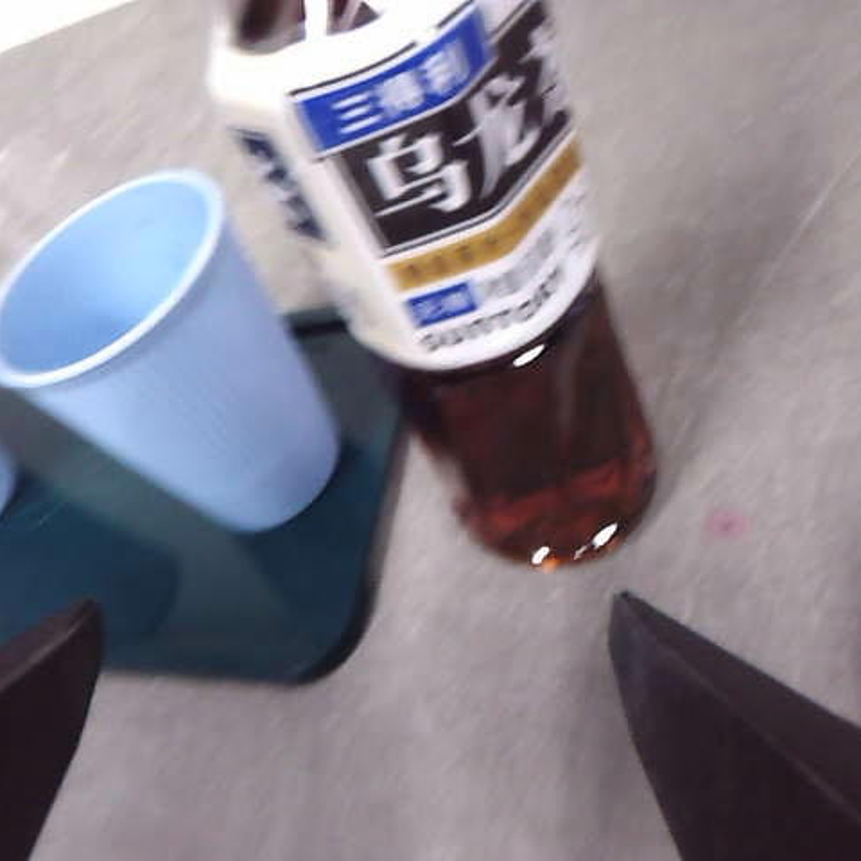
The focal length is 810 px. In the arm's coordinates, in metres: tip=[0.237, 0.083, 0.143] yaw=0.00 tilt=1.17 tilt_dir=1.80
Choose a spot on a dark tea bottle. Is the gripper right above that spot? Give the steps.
Dark tea bottle: at (485, 269)
Spot straight below the gripper: (575, 837)
Gap right in the image ≈ 0.028 m (measured parallel to the ground, though from here the point appears left of the landing spot)
Gap up in the image ≈ 0.067 m
Image right, in the arm's axes = (cos(yaw), sin(yaw)) = (cos(0.00), sin(0.00)) = (1.000, 0.000)
Image up, in the arm's axes = (-sin(yaw), cos(yaw)) = (0.000, 1.000)
Move = gap right × image right + gap up × image up = 0.028 × (1.000, 0.000) + 0.067 × (0.000, 1.000) = (0.028, 0.067) m
New position = tip + move = (0.237, 0.083) + (0.028, 0.067) = (0.265, 0.150) m
Length of the move = √(0.028² + 0.067²) = 0.073 m
Lined up (within 0.02 m)? 0.073 ≥ 0.02, so no
